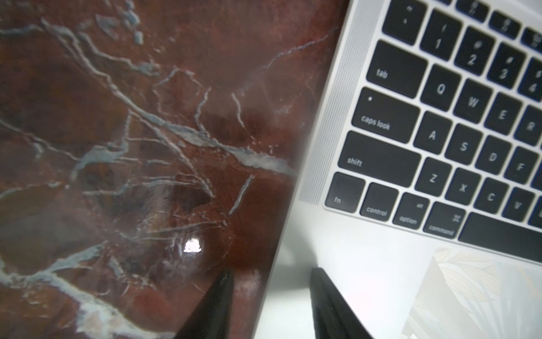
How far does the camera sit from the surface at (431, 313)?
=> 4.4 inches
i need the depth for the surface at (268, 304)
=> 4.0 inches
Please report the distance between the lens and the surface at (378, 127).
=> 3.4 inches
Say the depth of the surface at (312, 17).
=> 3.2 inches
Find the distance between the surface at (482, 183) and the camera.
=> 3.8 inches
How far does the surface at (301, 129) lie from the point of view of this shot?
=> 3.6 inches
Compute the depth of the surface at (418, 223) in camera coordinates.
=> 3.8 inches
